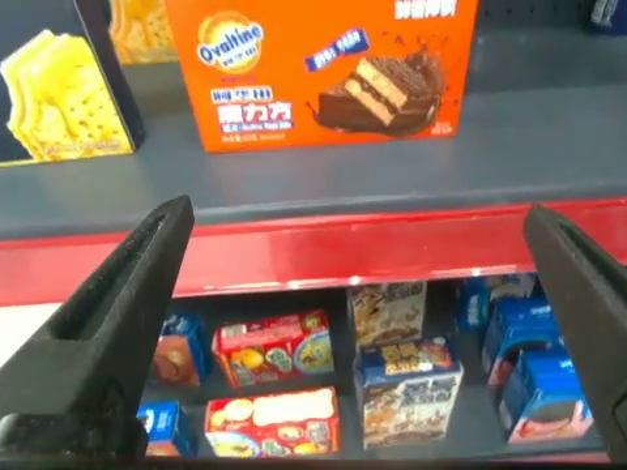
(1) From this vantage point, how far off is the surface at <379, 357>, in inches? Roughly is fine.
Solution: 18 in, roughly.
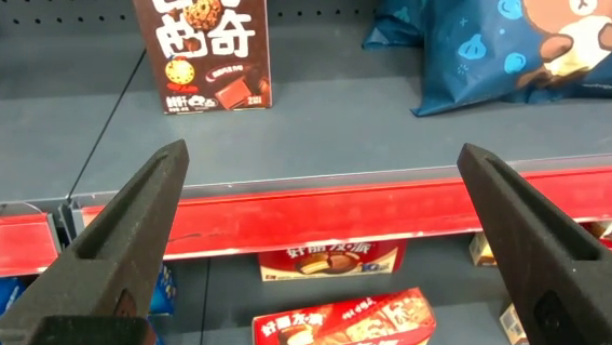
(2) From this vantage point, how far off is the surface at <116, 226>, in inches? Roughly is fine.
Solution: 3 in, roughly.
